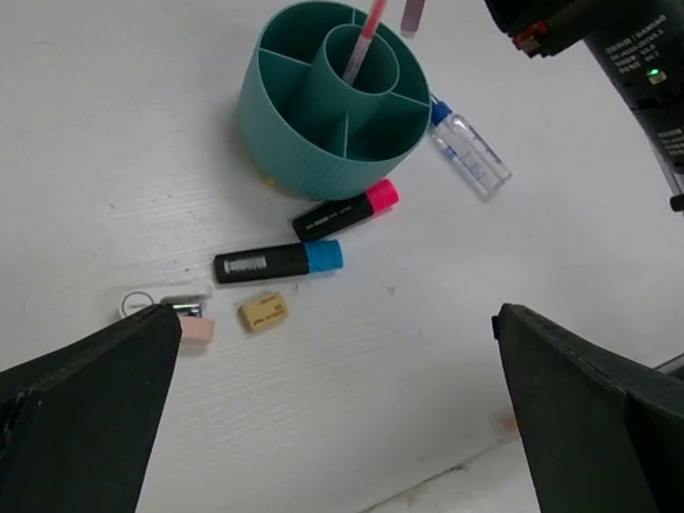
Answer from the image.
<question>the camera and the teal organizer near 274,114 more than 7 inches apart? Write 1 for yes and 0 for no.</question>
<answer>1</answer>
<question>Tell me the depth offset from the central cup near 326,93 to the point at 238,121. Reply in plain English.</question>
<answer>Roughly 3.1 inches.</answer>
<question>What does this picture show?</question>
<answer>A robot gripper's view of a white surface with a round divided container, a few markers, a small clear bottle and some other small items.</answer>
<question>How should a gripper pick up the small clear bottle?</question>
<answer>Grip it gently around the middle of its body so the plastic isn't crushed.</answer>
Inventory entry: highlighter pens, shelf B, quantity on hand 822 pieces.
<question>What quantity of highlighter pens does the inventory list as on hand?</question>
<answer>The inventory lists 822 pieces on hand.</answer>
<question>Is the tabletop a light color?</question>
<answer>Yes, it's white.</answer>
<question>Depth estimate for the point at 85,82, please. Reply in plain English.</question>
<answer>17.0 inches from the camera.</answer>
